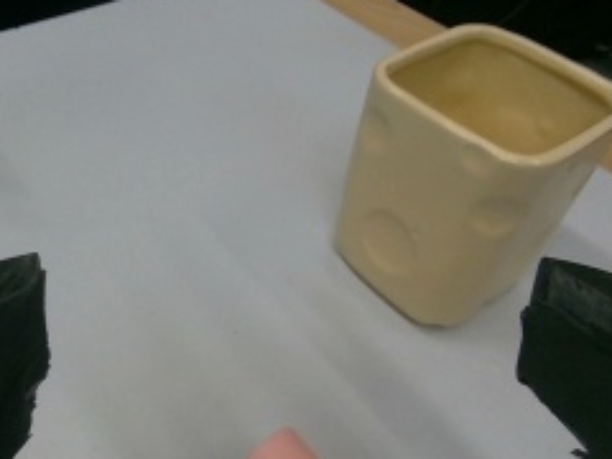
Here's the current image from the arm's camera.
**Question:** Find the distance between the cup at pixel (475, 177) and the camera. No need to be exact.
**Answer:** 8 in

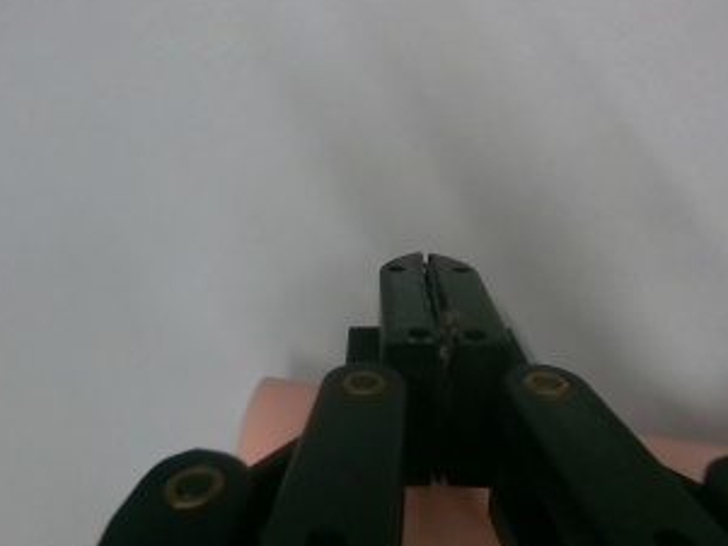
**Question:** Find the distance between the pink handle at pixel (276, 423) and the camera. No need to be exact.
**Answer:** 4 in

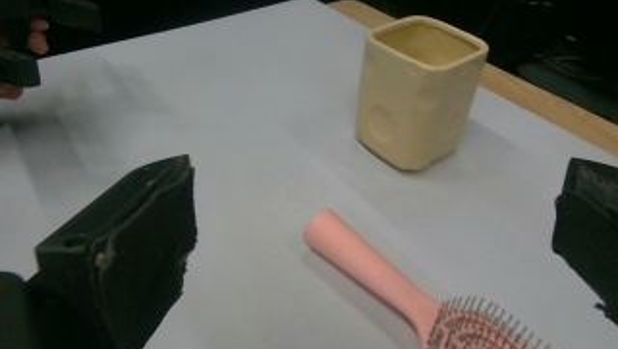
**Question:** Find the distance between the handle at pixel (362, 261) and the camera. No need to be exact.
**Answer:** 11 in

